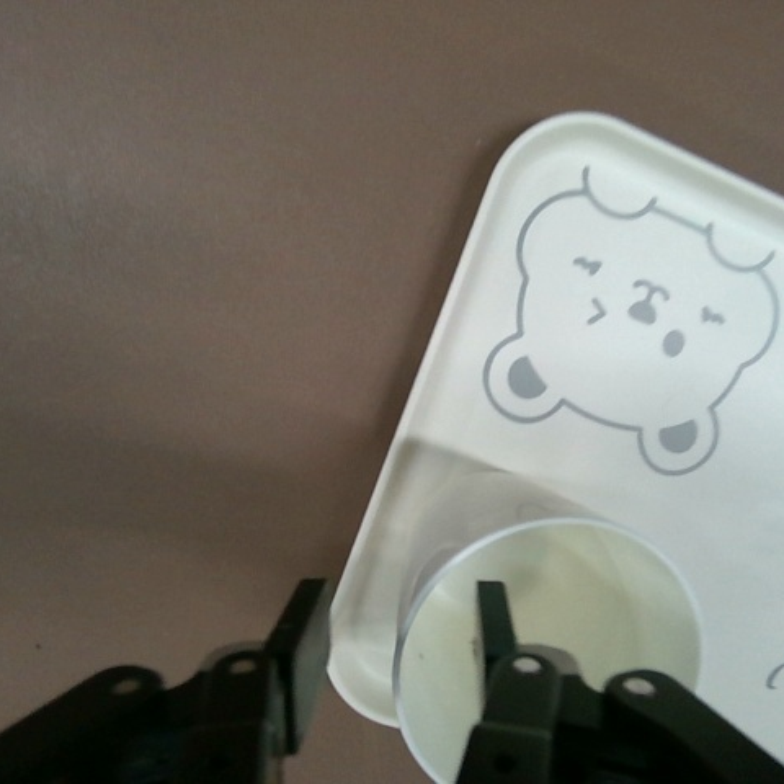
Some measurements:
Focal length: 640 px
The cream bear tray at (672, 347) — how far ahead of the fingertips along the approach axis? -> approximately 7.0 centimetres
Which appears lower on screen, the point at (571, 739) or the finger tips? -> the point at (571, 739)
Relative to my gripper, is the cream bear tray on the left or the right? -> right
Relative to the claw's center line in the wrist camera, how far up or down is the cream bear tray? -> up 7.5 centimetres
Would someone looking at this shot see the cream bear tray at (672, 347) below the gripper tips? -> no
